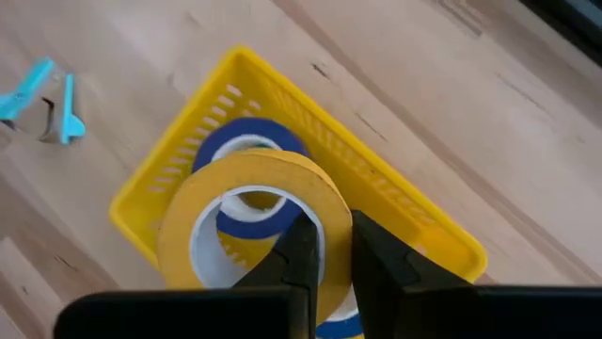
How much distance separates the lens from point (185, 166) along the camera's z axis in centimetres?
17.9

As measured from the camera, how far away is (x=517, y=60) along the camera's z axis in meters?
0.177

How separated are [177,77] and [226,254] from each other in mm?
150

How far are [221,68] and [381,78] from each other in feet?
0.322

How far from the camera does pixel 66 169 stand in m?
0.228

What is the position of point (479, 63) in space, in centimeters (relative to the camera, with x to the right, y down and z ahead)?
(10.3, -6.3, 18.0)

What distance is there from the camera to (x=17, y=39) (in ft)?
0.767

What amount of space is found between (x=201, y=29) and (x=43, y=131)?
0.136 meters

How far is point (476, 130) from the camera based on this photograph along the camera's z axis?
0.594 feet

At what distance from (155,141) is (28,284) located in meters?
0.154

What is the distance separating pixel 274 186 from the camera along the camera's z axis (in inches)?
3.57

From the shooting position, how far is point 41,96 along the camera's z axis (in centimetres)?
20.5

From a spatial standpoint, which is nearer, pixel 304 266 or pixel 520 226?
pixel 304 266

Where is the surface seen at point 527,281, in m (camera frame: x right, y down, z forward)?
(0.130, 0.065, 0.177)

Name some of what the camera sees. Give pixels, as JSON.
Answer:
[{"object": "yellow-orange ring-shaped tape roll", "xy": [249, 221]}]

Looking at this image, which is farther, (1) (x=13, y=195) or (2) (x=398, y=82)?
(1) (x=13, y=195)

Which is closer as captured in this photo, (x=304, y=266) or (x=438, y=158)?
(x=304, y=266)

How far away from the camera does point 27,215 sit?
233 millimetres
